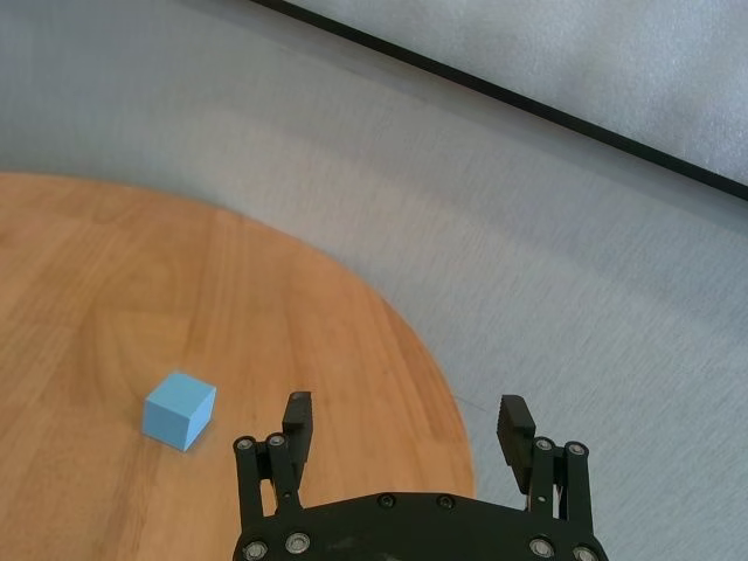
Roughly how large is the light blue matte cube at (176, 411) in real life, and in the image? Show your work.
Physical size ≈ 4.0 cm
Endpoints: (163, 441), (191, 378)
Size in pixels = √((191 - 163)² + (441 - 378)²) = 69 px
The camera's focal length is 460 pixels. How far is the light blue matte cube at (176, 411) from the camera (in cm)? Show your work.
Distance = focal length · physical size / size in pixels = 460 · 4.0 / 69 = 26.7 cm
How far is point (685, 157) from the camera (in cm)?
42.9
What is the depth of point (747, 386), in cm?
50.4
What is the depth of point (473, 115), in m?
0.48
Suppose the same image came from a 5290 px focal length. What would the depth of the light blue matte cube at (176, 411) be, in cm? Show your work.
Distance = focal length · physical size / size in pixels = 5290 · 4.0 / 69 = 306.7 cm
